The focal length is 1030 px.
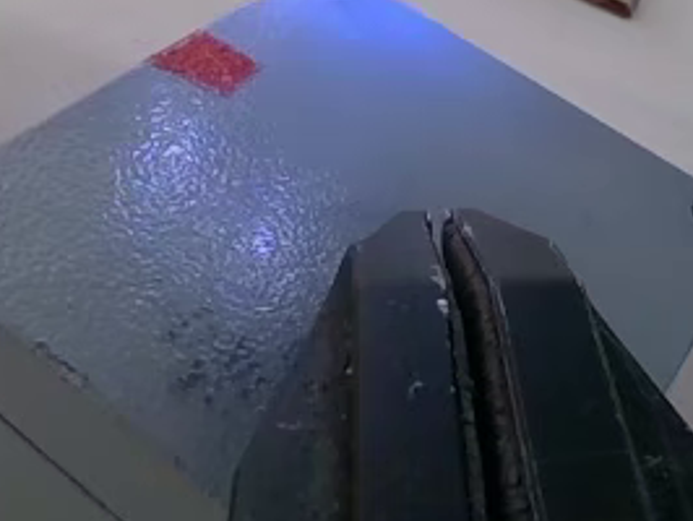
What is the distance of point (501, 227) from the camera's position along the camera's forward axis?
0.10 meters

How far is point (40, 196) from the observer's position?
10.9cm

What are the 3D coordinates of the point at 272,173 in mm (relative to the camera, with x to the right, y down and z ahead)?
(-9, -10, 120)

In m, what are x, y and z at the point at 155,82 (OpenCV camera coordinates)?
(-0.024, -0.022, 0.126)

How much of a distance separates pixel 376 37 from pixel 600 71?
12.3cm

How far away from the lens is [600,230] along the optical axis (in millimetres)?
124

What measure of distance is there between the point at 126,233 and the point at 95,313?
1.1 centimetres

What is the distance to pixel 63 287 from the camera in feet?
0.33

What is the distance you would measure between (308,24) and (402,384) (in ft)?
0.26

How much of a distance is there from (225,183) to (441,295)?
0.04 meters

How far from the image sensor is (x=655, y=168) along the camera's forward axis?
0.439 feet

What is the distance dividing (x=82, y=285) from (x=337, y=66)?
5.0 cm

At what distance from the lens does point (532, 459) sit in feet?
0.21

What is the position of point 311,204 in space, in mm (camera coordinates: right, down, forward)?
(-4, -6, 117)

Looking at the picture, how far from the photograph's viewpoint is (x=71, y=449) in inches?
4.04

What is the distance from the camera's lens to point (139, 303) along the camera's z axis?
0.10 m

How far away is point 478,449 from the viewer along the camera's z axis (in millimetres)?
70

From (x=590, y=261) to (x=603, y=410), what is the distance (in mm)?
53
